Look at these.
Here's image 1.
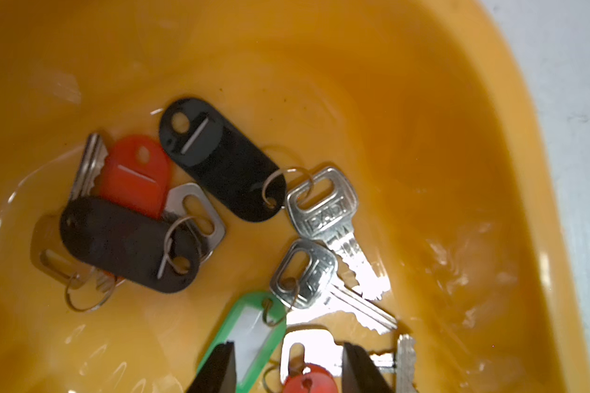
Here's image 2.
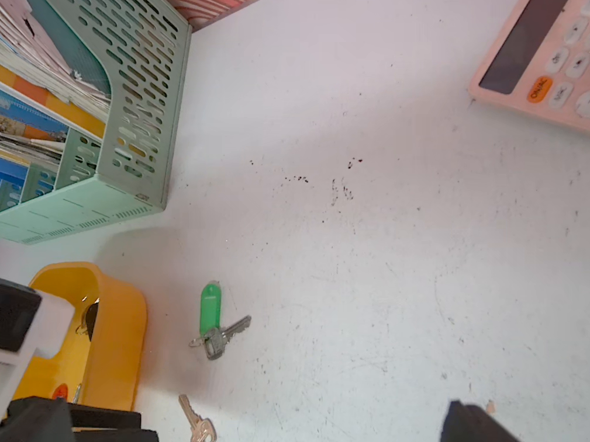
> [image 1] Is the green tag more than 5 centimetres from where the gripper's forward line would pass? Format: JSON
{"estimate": false}
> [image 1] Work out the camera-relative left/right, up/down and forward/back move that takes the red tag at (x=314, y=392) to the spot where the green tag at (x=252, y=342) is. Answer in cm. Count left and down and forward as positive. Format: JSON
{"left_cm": 2.4, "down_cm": -2.1, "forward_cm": -0.5}
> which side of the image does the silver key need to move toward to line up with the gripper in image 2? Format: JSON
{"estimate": "right"}
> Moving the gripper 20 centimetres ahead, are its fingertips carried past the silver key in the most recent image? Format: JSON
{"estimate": true}
